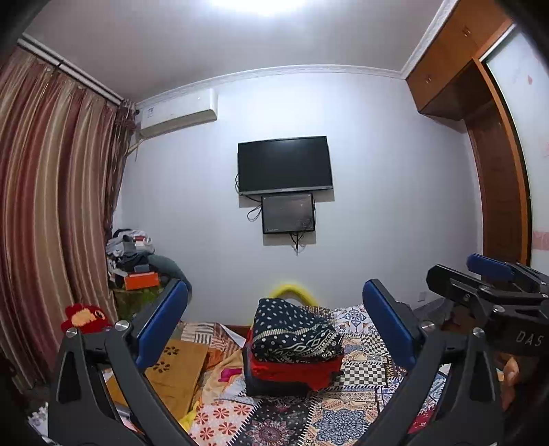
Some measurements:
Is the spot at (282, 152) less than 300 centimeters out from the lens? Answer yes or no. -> yes
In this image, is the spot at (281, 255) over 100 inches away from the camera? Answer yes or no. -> no
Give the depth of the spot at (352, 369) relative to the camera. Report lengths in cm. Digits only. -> 49.7
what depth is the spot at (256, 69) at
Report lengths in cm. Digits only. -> 164.4
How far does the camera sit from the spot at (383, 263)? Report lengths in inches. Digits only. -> 62.3
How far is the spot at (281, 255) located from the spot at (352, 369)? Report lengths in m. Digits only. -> 1.183
